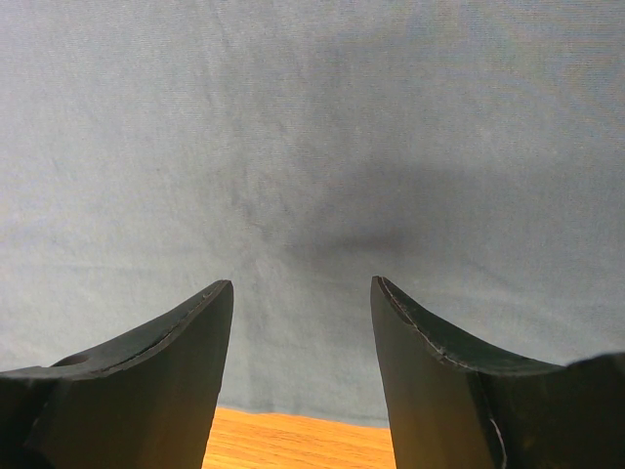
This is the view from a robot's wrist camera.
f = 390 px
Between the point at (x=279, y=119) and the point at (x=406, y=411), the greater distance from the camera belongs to the point at (x=279, y=119).
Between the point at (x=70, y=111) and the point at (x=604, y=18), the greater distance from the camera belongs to the point at (x=70, y=111).
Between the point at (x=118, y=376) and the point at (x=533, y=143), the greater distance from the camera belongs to the point at (x=533, y=143).
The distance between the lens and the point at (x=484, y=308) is 17 centimetres.
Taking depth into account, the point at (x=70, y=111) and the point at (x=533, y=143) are 21 centimetres apart.
